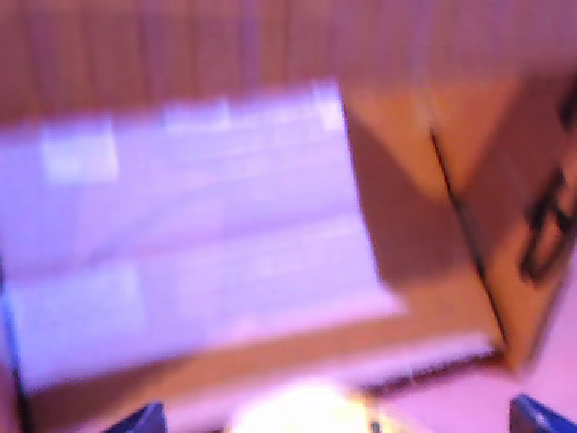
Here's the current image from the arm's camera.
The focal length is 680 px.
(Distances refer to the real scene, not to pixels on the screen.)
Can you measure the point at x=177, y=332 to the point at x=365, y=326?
0.054 metres
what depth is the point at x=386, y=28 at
0.118 metres
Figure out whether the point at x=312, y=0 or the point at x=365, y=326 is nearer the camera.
the point at x=312, y=0
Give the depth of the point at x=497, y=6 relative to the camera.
0.123 metres
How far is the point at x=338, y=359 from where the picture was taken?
0.192 metres
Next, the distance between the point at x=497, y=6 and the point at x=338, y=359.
0.107 metres
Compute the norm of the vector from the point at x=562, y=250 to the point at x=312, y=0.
0.105 metres
